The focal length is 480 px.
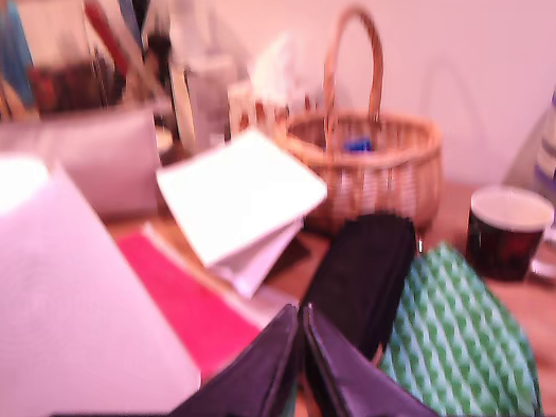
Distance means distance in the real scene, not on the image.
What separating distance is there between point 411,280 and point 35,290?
34.0 cm

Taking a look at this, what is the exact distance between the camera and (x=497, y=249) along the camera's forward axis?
49.8 centimetres

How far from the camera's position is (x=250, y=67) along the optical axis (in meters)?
0.79

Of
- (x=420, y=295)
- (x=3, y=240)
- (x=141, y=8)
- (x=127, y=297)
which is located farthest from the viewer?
(x=141, y=8)

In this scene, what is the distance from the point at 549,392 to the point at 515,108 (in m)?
0.40

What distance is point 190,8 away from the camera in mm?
780

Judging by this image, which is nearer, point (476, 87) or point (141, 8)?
point (476, 87)

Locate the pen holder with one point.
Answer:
(47, 68)

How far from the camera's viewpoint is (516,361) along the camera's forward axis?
35.7 centimetres

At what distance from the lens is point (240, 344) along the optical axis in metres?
0.45

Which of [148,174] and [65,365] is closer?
[65,365]

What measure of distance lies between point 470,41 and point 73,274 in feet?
1.93

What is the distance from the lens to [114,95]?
2.945 ft

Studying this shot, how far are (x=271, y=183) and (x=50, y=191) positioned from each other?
0.30 meters

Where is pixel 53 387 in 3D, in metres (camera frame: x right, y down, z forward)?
(-0.119, 0.095, 0.257)

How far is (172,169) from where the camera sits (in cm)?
63.8

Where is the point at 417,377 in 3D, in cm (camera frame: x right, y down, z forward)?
(11.7, 14.1, 39.5)

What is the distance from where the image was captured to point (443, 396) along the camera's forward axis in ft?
1.23
